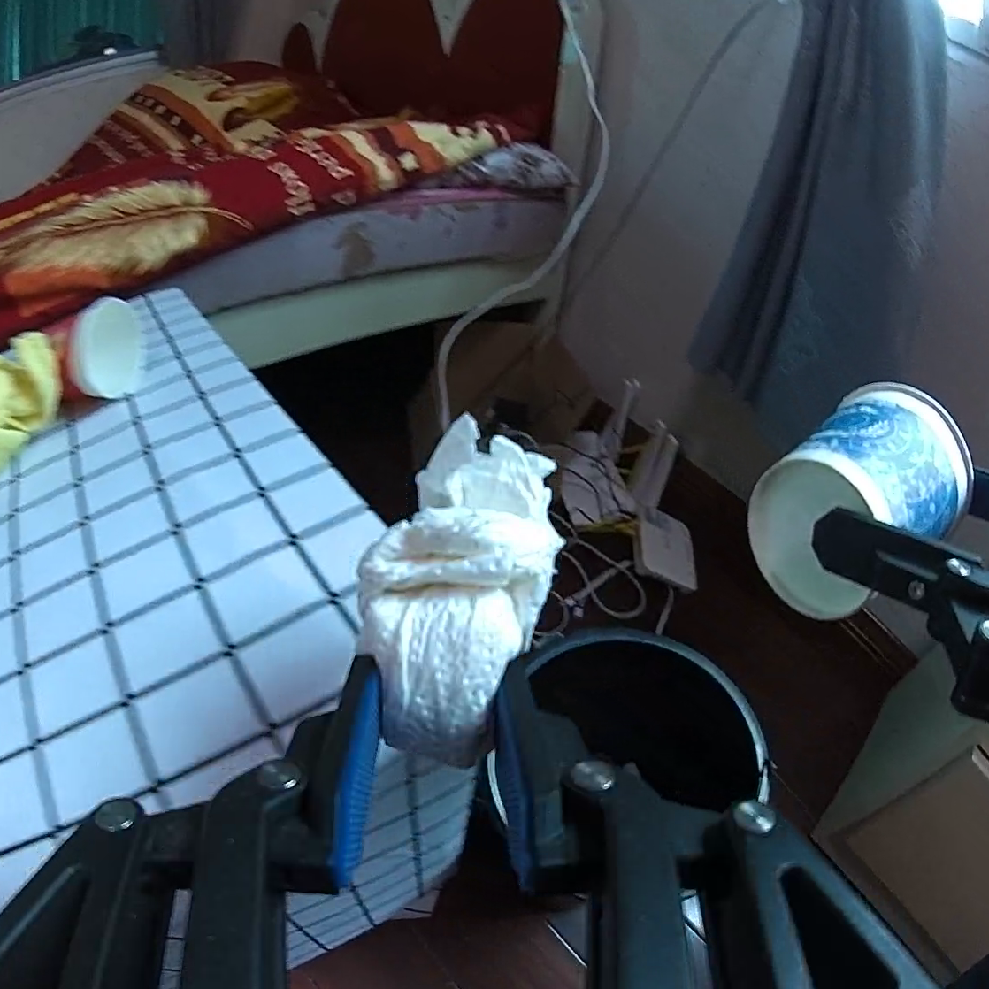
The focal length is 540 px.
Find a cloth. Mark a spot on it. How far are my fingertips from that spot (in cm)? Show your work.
Where the fingertips would meet: at (431, 676), depth ≈ 13.1 cm
Cloth: at (456, 586), depth ≈ 11.8 cm
Forward = object depth - fingertip depth = 11.8 - 13.1 = -1.3 cm
Right of the fingertips ≈ 0.5 cm
Down from the fingertips ≈ -2.4 cm
Total distance = sqrt(forward^2 + right^2 + down^2) = sqrt((-1.3)^2 + 0.5^2 + (-2.4)^2) = 2.8 cm
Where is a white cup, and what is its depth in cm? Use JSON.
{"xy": [888, 457], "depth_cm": 11.6}
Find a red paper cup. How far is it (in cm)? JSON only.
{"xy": [96, 346], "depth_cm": 28.8}
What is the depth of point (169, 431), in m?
0.292
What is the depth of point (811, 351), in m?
0.491
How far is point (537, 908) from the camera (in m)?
0.470
